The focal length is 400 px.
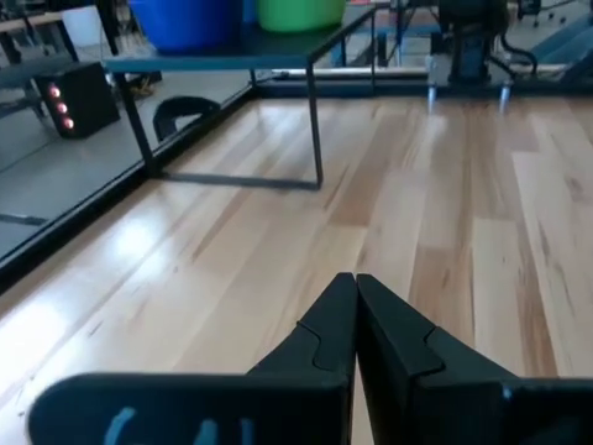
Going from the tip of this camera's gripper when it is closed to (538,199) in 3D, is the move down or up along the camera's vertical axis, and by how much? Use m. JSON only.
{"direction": "up", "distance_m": 0.042}

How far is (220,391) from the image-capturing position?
0.114 feet

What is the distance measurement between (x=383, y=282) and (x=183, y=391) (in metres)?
0.272

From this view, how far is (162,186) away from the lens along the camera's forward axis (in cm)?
47.3

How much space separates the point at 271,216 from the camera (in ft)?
1.274

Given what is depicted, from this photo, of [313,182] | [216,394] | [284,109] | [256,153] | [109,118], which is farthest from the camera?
[109,118]

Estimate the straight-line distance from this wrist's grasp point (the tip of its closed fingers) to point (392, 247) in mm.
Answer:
227

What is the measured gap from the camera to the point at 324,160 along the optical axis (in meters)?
0.481

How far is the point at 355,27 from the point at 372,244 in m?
0.278

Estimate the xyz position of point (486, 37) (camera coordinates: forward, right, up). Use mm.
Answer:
(559, 273, 266)

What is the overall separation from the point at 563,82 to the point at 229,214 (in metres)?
0.516

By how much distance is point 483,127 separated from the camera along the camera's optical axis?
19.84 inches

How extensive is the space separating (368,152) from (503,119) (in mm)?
200

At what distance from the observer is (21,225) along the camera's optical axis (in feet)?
6.611

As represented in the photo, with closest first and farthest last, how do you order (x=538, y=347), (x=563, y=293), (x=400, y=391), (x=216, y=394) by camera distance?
(x=216, y=394)
(x=400, y=391)
(x=538, y=347)
(x=563, y=293)

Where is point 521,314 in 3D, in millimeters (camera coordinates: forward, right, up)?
(252, 148, -61)

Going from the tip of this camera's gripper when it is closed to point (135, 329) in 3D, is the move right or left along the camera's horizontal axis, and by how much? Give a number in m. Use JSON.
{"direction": "left", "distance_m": 0.131}

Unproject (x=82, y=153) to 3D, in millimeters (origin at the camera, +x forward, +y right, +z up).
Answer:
(2704, -1391, 446)

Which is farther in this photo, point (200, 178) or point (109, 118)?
point (109, 118)

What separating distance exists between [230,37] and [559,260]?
372 mm

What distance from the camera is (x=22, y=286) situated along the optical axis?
0.348 meters

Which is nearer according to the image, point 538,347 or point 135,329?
point 538,347

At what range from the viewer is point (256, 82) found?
2.363 feet

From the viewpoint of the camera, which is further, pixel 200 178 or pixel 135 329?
pixel 200 178

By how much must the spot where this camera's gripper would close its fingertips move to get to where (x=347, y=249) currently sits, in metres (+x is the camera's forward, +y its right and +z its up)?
(0.225, 0.025, -0.002)

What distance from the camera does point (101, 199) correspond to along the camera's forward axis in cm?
43.9

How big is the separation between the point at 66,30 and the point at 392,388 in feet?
13.106
